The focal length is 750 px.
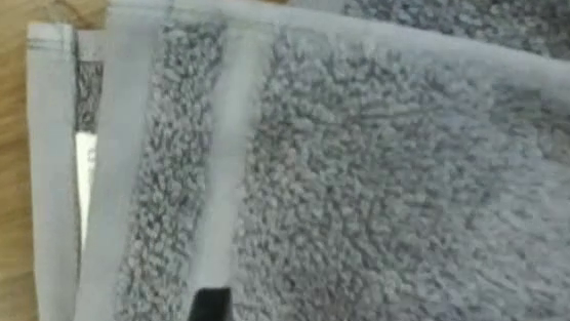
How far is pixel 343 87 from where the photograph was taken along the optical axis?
191 millimetres

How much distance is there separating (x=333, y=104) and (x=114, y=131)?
0.06 meters

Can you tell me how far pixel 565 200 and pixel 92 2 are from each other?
132mm

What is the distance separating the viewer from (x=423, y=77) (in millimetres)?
186

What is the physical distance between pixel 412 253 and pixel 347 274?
0.02 m

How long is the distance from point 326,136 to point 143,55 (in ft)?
0.17

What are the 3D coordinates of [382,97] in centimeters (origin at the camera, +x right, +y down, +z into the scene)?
(2.5, -1.5, 18.9)

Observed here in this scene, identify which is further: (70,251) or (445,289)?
(70,251)

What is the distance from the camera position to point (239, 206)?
19.9 cm

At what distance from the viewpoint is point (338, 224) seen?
0.20 m

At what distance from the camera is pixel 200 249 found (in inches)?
7.98

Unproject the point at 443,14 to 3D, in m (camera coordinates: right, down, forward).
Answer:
(0.039, -0.035, 0.187)

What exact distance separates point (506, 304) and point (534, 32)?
6.9 centimetres

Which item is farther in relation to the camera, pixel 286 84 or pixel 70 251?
pixel 70 251

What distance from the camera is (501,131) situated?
0.608 ft

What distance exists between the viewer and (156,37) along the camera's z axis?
0.20m

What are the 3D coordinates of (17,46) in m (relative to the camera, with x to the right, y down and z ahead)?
(-0.072, -0.030, 0.210)

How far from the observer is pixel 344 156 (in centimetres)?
19.3

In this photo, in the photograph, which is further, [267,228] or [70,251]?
[70,251]

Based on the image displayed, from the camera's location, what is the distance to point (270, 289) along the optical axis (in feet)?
0.66

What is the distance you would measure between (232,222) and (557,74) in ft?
0.29
